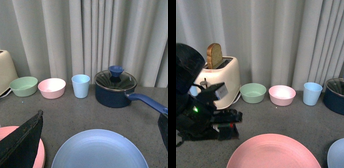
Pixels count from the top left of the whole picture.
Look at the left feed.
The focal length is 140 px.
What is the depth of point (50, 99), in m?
0.58
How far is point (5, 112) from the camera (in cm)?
51.2
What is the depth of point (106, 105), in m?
0.55
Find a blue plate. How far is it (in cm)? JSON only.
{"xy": [100, 151], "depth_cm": 37.6}
